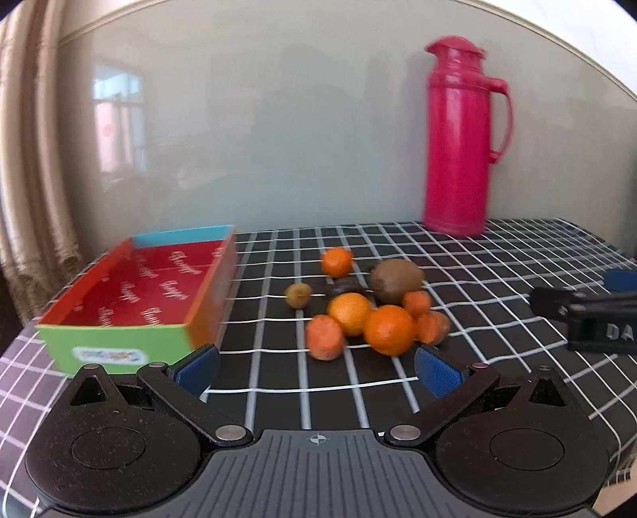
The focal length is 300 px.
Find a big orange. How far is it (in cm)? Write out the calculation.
Position in the image: (390, 328)
Edges: (382, 353), (399, 306)
Size in the image = √((399 − 382)² + (353 − 306)²) = 50 px
Physical size ≈ 4.1 cm
Depth = focal length × physical size / size in the image = 300 × 4.1 / 50 = 24.6 cm
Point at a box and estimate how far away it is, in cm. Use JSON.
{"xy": [151, 301], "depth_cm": 32.6}
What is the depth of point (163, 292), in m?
0.345
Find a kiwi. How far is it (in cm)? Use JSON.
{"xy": [394, 277], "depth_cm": 29.9}
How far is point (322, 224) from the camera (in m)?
0.603
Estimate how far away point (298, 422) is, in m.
0.187
